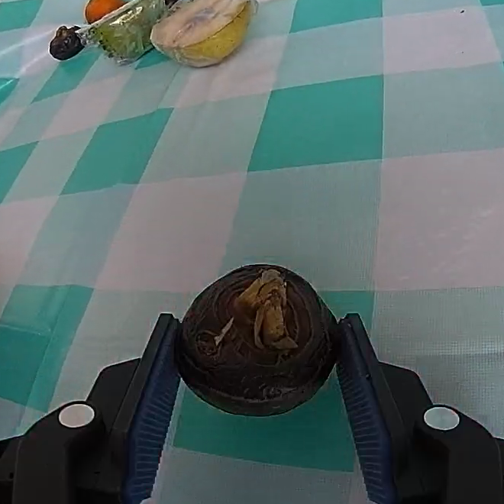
Width of the dark round fruit at 237,376 please. Reply in plain English.
=> The real-world width of the dark round fruit at 237,376 is close to 3.8 cm.
How much distance lies between the dark round fruit at 237,376 and the yellow-green fruit at 202,28, point to point? Reply in plain English.
=> The Euclidean distance from the dark round fruit at 237,376 to the yellow-green fruit at 202,28 measures 20.4 cm.
